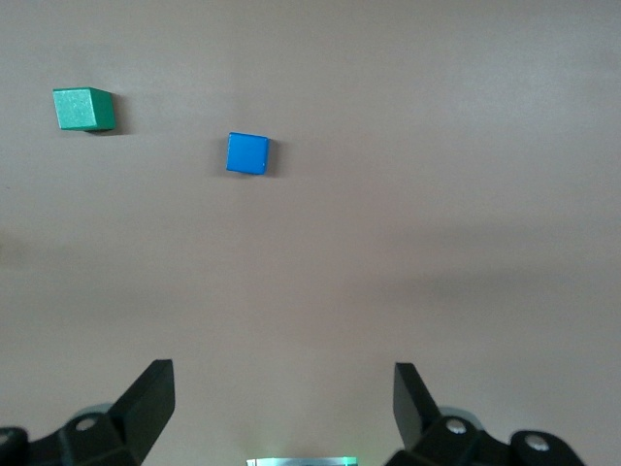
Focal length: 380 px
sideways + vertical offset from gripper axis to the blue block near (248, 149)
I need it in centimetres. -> Go 7.0 cm to the left and 13.2 cm up.
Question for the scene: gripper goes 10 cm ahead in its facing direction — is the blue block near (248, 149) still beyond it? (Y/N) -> Y
